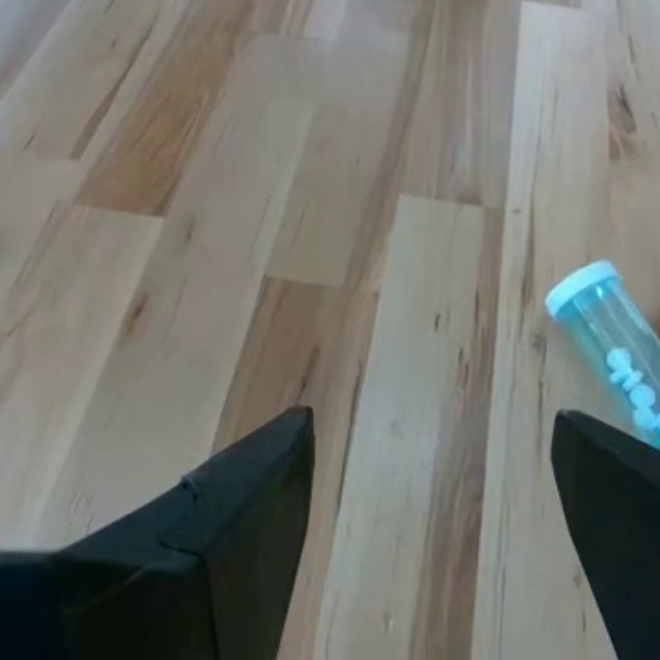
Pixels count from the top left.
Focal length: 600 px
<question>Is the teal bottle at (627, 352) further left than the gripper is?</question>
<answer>no</answer>
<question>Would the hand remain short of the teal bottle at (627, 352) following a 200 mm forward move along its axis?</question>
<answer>no</answer>
